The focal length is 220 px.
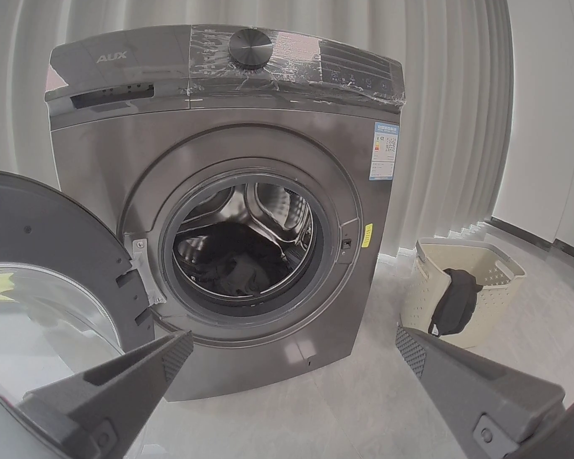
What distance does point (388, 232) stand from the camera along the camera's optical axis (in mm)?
1166

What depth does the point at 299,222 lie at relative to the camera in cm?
74.8

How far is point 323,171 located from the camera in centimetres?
36.3

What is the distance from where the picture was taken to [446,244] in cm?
72.4

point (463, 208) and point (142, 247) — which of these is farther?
point (463, 208)

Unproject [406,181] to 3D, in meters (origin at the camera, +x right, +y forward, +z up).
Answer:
(0.634, 1.049, 0.251)

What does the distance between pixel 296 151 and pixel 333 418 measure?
68.2 centimetres

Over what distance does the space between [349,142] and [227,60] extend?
0.230 meters

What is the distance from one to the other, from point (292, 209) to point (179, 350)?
25.30 inches

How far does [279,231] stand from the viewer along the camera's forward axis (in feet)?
2.365

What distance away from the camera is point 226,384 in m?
0.513

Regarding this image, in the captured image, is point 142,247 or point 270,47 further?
point 142,247

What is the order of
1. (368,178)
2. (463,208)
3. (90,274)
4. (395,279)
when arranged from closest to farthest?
(90,274) < (368,178) < (395,279) < (463,208)

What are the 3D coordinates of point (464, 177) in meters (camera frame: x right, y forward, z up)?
(1.242, 1.239, 0.359)

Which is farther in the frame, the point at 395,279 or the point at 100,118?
the point at 395,279

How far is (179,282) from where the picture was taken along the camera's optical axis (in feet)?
1.191

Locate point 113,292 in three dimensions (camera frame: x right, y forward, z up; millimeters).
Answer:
(-236, 244, -88)

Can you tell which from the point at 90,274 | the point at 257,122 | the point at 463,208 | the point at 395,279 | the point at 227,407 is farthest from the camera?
the point at 463,208

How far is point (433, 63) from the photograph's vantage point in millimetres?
810

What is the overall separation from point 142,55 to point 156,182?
6.94 inches

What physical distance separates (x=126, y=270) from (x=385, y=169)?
0.476m

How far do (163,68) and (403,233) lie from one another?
134.7cm

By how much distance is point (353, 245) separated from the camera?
45.7 cm
